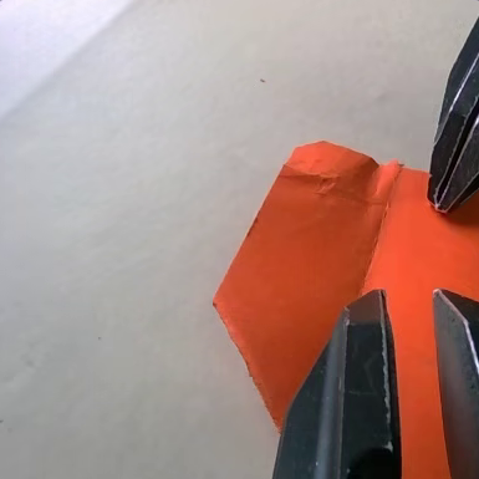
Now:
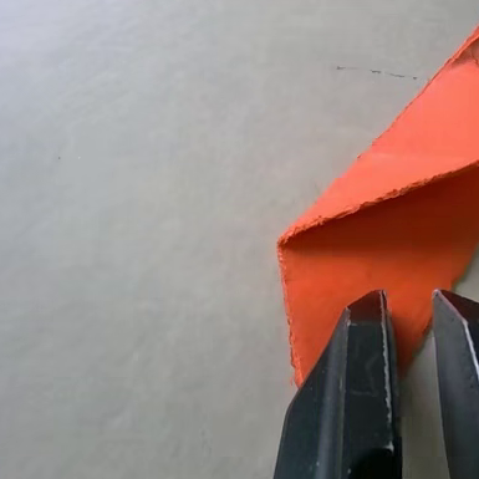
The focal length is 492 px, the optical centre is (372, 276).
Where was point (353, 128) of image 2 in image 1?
hidden
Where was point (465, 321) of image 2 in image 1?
on the gripper
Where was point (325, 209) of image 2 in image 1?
hidden
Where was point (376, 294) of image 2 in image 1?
on the gripper
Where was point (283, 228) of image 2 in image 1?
hidden
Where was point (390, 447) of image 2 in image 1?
on the gripper
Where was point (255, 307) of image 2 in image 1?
out of view
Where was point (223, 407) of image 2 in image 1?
out of view
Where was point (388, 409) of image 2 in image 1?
on the gripper
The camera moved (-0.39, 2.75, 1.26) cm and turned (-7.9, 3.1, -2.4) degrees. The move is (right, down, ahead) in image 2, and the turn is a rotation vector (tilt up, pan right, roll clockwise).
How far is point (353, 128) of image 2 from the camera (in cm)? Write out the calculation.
Match in image 1: hidden, so can't triangulate
Depth ≈ 13.5 cm
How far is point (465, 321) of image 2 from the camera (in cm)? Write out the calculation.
Match in image 1: it moves with the camera, so can't triangulate
Depth ≈ 8.0 cm
